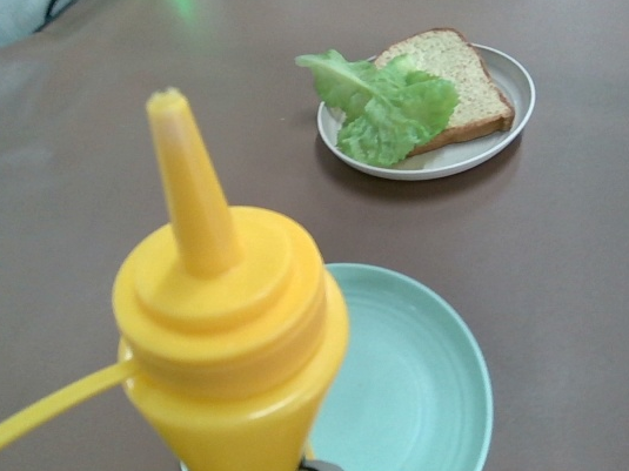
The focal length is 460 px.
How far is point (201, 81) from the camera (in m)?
0.595
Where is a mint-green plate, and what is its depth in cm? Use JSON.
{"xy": [406, 410], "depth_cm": 28.7}
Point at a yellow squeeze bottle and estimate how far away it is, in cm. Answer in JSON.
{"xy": [228, 305], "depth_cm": 7.4}
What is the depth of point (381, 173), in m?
0.393
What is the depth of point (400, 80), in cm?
42.7
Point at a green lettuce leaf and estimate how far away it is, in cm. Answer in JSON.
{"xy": [395, 106], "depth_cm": 41.1}
